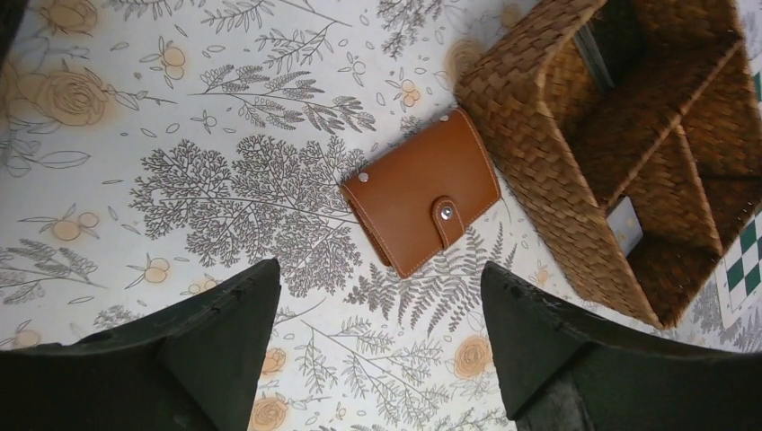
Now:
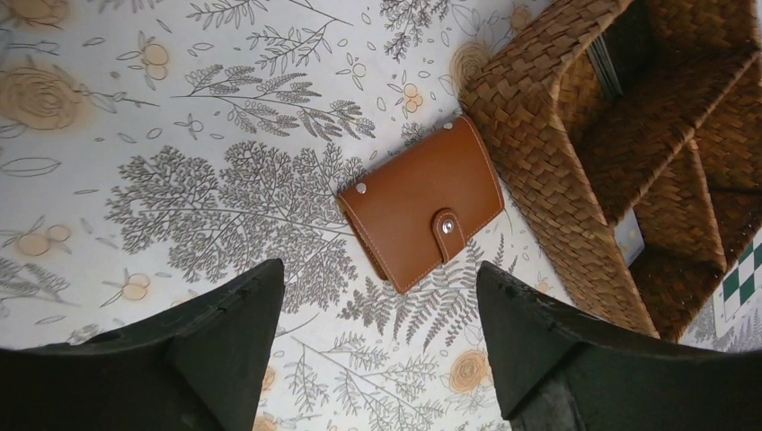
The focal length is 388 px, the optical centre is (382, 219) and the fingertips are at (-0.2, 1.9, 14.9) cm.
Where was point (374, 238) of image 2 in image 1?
[377, 225]
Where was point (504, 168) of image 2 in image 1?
[499, 157]
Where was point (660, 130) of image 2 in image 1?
[649, 118]
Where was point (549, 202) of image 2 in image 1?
[543, 188]
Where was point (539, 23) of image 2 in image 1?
[527, 20]
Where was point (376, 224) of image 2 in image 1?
[379, 211]
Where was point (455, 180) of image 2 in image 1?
[452, 169]
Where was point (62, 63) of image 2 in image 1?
[92, 66]
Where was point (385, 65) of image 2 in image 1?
[383, 62]
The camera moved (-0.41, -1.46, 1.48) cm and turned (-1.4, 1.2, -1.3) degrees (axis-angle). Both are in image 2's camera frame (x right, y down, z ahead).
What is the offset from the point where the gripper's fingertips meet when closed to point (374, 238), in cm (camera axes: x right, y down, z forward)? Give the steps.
Match in image 1: (377, 225)
Lens distortion: small
Corrected for the turn = (377, 225) rotated by (1.4, -1.2, 1.3) degrees = (369, 215)
Parallax in y = 215 - 238 = -23 px
Pixels from centre = 215 - 219 = -4 px
Depth = (focal length × move down - pixels from centre × move ahead) / parallax = (388 × (-1.46) - (-4) × 1.48) / (-23) = (-566.48 - (-5.92)) / (-23) = -560.56 / (-23) = 24.4 cm
Right of the camera = (x - centre x) × depth / focal length = (374 - 382) × 24.4 / 388 = -0.5 cm
Down from the camera = (y - centre y) × depth / focal length = (238 - 219) × 24.4 / 388 = 1.2 cm
From the fingertips = (right, down, depth) - fingertips = (-0.5, 1.2, 24.4) - (-0.2, 1.9, 14.9) = (-0.3, -0.7, 9.5) cm
Between the fingers? no
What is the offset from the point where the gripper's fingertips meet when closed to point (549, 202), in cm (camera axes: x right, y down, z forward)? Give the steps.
Match in image 1: (543, 188)
Lens distortion: small
Corrected for the turn = (543, 188) rotated by (1.4, -1.2, 1.3) degrees = (535, 182)
Parallax in y = 182 - 202 = -20 px
Pixels from centre = 182 - 219 = -37 px
Depth = (focal length × move down - pixels from centre × move ahead) / parallax = (388 × (-1.46) - (-37) × 1.48) / (-20) = (-566.48 - (-54.76)) / (-20) = -511.72 / (-20) = 25.6 cm
Right of the camera = (x - centre x) × depth / focal length = (549 - 382) × 25.6 / 388 = 11.0 cm
Down from the camera = (y - centre y) × depth / focal length = (202 - 219) × 25.6 / 388 = -1.1 cm
From the fingertips = (right, down, depth) - fingertips = (11.0, -1.1, 25.6) - (-0.2, 1.9, 14.9) = (11.2, -3.0, 10.7) cm
Between the fingers? no
